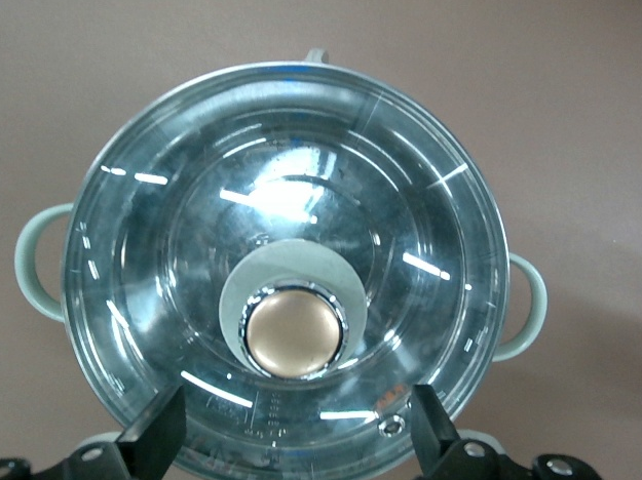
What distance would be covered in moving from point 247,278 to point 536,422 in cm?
36.0

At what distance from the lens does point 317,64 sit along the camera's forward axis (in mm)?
189

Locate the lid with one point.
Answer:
[300,188]

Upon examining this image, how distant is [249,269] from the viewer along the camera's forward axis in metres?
0.181

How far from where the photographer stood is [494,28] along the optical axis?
334 millimetres

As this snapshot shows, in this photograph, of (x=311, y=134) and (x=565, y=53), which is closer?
(x=311, y=134)

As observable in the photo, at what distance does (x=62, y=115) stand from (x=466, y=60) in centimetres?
33.9

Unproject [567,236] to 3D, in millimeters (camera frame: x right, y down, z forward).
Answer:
(227, -3, 362)

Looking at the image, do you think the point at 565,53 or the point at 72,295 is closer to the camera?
the point at 72,295

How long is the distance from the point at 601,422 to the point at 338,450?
31.8cm

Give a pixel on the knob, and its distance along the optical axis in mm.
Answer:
(294, 331), 166 mm

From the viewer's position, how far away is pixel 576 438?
39.1 centimetres

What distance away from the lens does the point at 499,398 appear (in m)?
0.381

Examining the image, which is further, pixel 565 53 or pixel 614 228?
pixel 614 228

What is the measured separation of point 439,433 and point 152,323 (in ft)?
0.599

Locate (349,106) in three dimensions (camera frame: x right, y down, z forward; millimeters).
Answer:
(14, -67, 201)

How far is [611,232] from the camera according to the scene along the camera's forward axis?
36.4 centimetres

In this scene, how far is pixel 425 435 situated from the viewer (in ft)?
0.412

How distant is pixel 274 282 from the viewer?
17.3 cm
